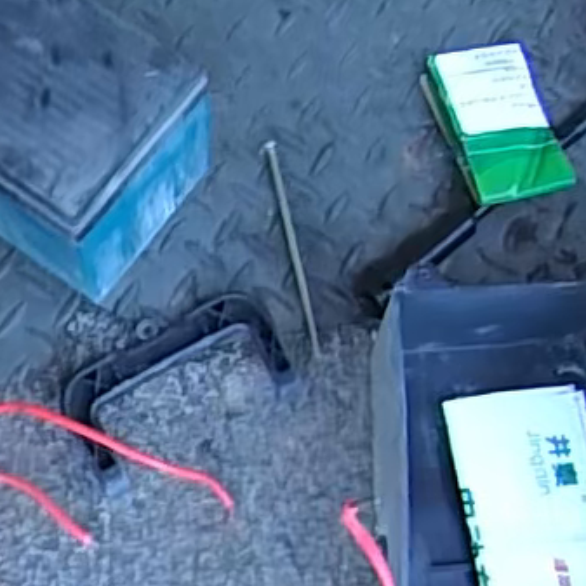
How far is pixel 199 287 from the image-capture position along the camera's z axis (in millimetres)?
511

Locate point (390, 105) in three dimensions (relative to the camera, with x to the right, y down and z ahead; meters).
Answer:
(0.054, -0.105, 0.554)

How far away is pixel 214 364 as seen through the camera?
50.0cm

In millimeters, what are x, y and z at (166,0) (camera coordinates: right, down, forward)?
(-75, -174, 573)

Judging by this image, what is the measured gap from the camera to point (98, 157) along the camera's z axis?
16.69 inches

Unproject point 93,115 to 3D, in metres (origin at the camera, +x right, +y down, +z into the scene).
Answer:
(-0.089, -0.079, 0.432)

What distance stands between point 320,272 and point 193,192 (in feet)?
0.27

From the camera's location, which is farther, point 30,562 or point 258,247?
point 258,247

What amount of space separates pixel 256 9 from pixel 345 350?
0.21m

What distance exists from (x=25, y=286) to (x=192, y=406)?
0.11 m

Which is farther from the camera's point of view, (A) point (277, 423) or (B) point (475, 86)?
(B) point (475, 86)

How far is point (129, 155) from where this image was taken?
42.7 cm

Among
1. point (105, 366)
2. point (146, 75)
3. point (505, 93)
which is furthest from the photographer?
point (505, 93)

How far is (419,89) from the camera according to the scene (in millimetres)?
555

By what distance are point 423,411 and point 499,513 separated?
0.195 ft

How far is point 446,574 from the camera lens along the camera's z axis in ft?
1.52

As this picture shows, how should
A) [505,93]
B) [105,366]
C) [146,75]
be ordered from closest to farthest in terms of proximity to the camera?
[146,75], [105,366], [505,93]

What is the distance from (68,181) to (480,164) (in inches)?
8.74

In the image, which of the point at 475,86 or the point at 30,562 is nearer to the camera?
the point at 30,562

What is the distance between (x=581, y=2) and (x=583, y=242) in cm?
14.8

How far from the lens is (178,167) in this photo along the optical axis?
48.6cm

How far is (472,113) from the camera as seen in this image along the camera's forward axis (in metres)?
0.54

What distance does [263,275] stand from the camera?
1.692 ft
